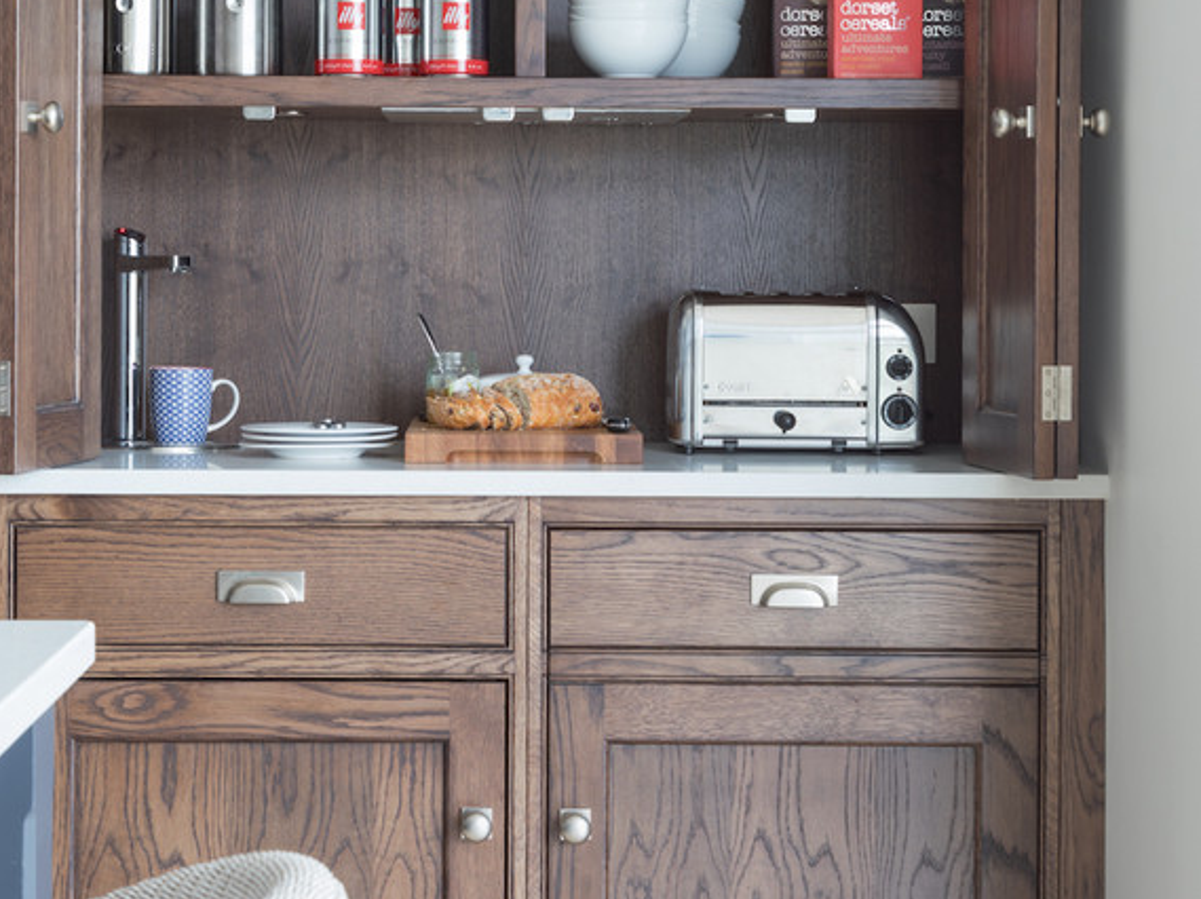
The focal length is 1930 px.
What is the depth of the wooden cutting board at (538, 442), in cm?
246.3
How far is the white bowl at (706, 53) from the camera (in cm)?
266.2
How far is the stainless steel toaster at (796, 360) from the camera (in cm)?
255.5
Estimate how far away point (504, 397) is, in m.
2.523
